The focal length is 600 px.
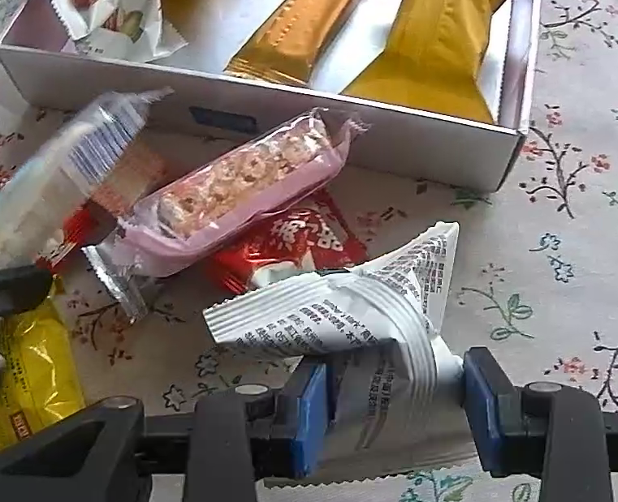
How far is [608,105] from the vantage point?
0.923ft

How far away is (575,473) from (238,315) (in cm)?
9.3

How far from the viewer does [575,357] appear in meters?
0.230

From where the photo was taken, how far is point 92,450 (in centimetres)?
7.7

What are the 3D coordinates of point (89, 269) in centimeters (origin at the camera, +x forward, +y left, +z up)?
(25.6, 9.8, -0.9)

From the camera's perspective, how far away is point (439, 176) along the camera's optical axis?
25.8cm

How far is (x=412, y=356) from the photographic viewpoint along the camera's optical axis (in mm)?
128

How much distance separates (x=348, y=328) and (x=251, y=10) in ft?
0.767

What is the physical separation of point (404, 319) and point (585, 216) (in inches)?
6.55

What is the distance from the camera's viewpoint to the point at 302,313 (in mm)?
138

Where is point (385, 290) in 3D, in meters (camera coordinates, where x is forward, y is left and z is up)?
(0.137, -0.017, -0.009)

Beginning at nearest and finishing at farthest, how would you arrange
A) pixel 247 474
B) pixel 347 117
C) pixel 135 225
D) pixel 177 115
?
pixel 247 474 < pixel 135 225 < pixel 347 117 < pixel 177 115

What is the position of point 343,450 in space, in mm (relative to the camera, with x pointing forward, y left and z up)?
(138, -7, -47)

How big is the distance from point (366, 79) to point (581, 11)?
0.529 feet

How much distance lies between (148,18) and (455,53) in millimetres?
147

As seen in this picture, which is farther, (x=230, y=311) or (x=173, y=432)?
(x=230, y=311)

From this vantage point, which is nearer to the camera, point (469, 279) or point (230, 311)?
point (230, 311)

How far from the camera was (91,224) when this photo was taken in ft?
0.845

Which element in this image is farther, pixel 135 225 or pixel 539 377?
pixel 539 377

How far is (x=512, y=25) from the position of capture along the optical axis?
285 millimetres

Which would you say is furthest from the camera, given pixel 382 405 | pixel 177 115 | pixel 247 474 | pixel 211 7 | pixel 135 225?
pixel 211 7

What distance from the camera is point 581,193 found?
0.855 feet

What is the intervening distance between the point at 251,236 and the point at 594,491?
0.549 ft
